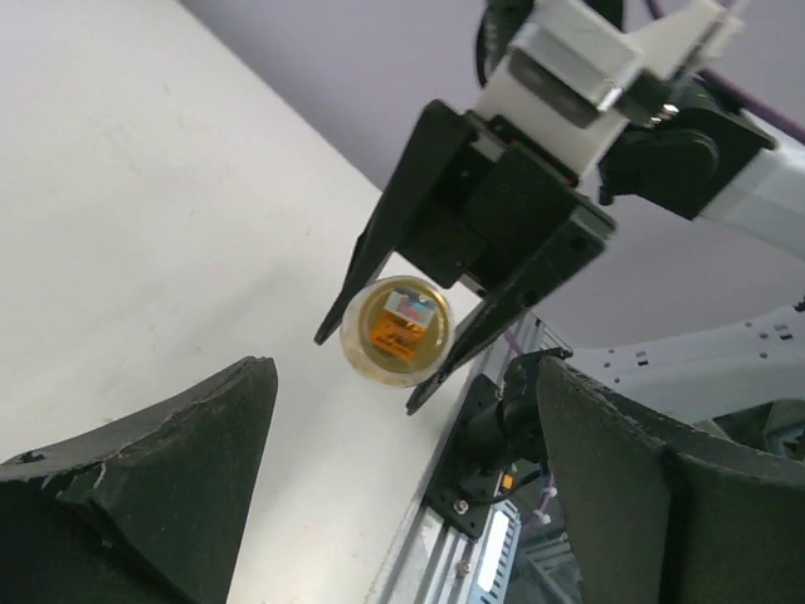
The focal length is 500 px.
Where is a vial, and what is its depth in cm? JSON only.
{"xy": [398, 327], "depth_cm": 19.1}
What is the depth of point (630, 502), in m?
0.084
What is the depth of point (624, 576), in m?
0.087
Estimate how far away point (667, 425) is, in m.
0.091
